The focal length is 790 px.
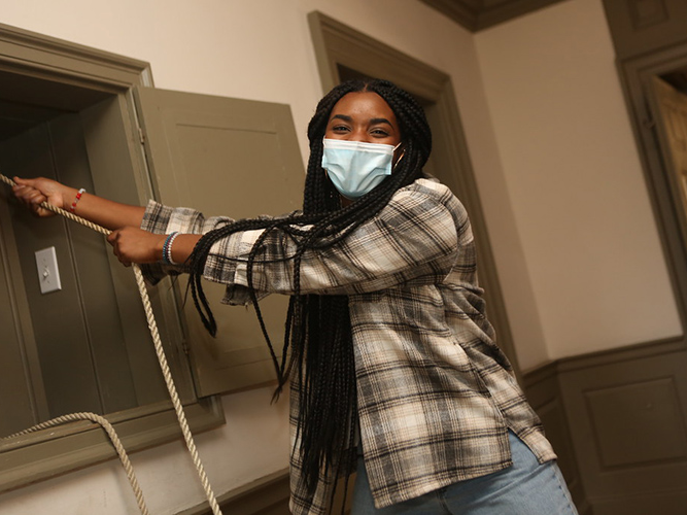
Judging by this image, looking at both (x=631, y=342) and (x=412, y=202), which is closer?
(x=412, y=202)

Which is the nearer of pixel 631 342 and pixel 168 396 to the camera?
pixel 168 396

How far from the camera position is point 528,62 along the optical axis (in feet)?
15.6

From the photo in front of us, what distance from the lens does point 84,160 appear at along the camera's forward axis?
2.34m

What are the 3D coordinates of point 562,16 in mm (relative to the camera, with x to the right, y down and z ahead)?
(1298, -1423, 4660)

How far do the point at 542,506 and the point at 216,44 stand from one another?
5.95ft

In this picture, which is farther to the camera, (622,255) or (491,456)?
(622,255)

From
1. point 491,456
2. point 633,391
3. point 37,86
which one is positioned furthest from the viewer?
point 633,391

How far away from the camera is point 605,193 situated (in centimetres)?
453

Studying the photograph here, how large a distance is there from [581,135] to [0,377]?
3.47 m

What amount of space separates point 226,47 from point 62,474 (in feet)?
4.93

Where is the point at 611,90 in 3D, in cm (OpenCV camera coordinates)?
(153, -96, 451)

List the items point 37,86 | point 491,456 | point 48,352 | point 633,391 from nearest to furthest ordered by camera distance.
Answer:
point 491,456
point 37,86
point 48,352
point 633,391

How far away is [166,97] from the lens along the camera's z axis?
89.1 inches

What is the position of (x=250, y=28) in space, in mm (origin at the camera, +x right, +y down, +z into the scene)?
(-330, -816, 2810)

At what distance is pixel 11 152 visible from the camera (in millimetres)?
2507

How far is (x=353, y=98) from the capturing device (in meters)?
1.74

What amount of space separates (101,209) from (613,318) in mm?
3418

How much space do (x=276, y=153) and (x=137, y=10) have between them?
0.61 meters

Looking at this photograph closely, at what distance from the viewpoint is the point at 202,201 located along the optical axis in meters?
2.28

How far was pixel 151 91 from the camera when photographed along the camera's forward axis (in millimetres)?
2221

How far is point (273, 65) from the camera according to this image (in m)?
2.89

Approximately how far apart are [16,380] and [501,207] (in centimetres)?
304
